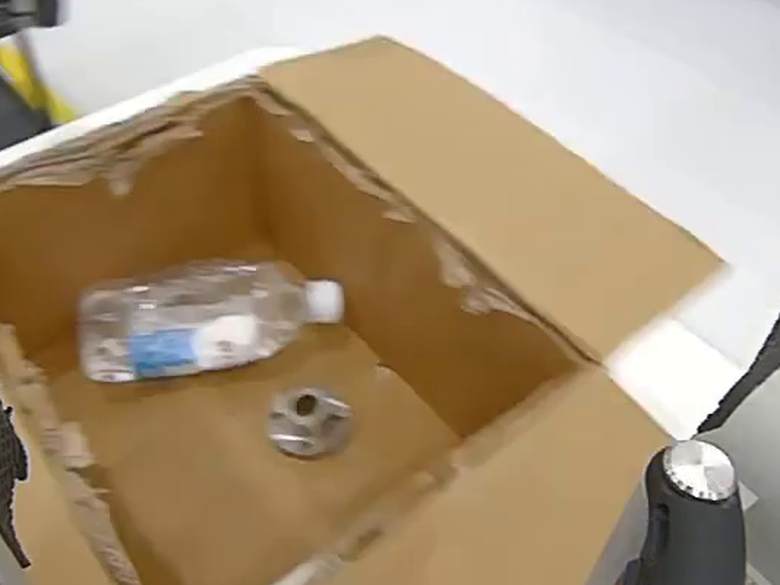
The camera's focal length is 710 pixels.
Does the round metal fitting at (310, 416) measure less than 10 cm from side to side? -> Yes
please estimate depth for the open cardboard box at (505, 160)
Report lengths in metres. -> 0.439 m
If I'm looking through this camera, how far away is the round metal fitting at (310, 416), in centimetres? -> 47.2 cm
